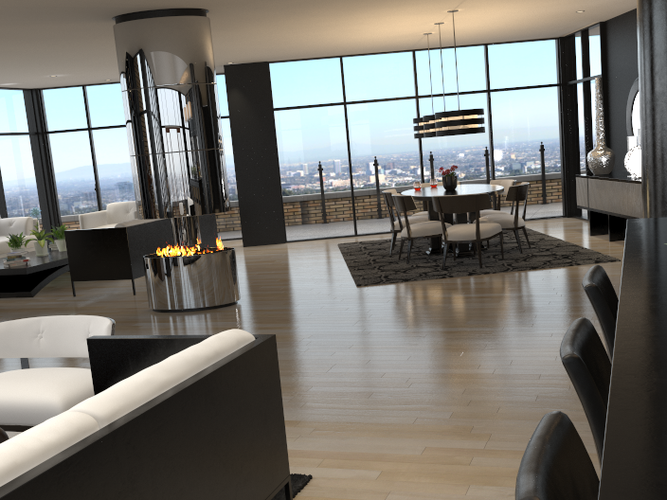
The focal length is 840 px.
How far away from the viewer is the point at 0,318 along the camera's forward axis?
8.44m

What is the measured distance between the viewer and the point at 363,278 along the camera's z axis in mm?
8794

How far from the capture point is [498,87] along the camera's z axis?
12.8 metres

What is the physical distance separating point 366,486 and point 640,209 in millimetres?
6475

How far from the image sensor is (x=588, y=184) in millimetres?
10535

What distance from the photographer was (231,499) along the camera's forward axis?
2.73m

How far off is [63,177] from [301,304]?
770cm

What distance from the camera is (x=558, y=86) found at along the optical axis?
42.1 feet

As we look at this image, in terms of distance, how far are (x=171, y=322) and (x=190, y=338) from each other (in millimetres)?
4356

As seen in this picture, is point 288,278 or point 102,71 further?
point 102,71

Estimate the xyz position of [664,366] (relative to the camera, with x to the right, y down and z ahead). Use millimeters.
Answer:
(478, 167, 1192)

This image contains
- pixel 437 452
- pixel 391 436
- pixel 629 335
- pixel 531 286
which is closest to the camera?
pixel 629 335

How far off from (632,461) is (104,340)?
2.75 metres

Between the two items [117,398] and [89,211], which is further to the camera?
[89,211]

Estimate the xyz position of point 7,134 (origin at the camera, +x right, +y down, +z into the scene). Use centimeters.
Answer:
(-504, -177, 1310)

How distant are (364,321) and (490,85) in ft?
23.5

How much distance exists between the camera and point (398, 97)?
1282 centimetres

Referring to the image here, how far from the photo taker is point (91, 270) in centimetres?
930

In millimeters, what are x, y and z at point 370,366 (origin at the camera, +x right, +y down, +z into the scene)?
(241, 754, 5352)

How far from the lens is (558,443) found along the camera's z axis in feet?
4.20

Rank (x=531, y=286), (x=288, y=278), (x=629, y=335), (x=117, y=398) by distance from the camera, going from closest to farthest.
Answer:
(x=629, y=335)
(x=117, y=398)
(x=531, y=286)
(x=288, y=278)

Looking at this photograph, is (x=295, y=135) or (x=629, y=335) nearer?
(x=629, y=335)

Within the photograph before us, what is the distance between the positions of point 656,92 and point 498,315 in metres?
2.95
